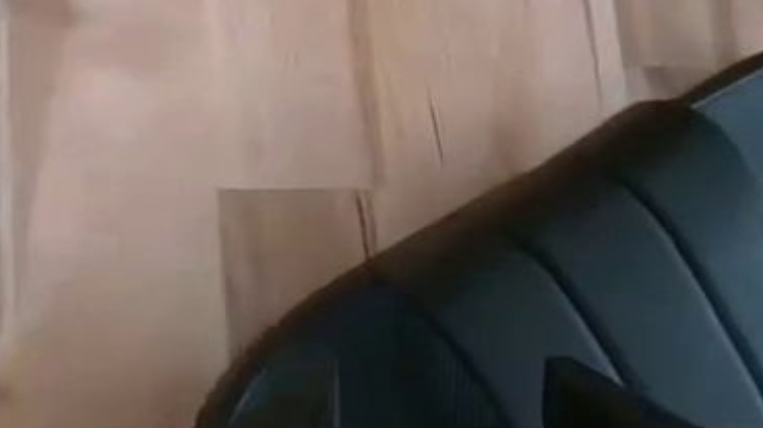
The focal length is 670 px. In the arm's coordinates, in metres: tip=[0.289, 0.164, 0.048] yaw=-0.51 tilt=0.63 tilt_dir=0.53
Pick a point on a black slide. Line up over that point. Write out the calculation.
Black slide: at (623, 290)
Going straight down, the gripper lands at: (416, 383)
Offset right in the picture ≈ 0.037 m
Offset up in the picture ≈ 0.017 m
Picture right, in the arm's axes = (cos(yaw), sin(yaw)) = (cos(-0.51), sin(-0.51)) = (0.873, -0.488)
Picture up, in the arm's axes = (-sin(yaw), cos(yaw)) = (0.488, 0.873)
Move = offset right × picture right + offset up × picture up = 0.037 × (0.873, -0.488) + 0.017 × (0.488, 0.873) = (0.041, -0.003) m
Target = tip + move = (0.289, 0.164) + (0.041, -0.003) = (0.330, 0.161) m
Distance to move = √(0.041² + (-0.003)²) = 0.041 m
Lined up already (within 0.02 m)? 0.041 ≥ 0.02, so no
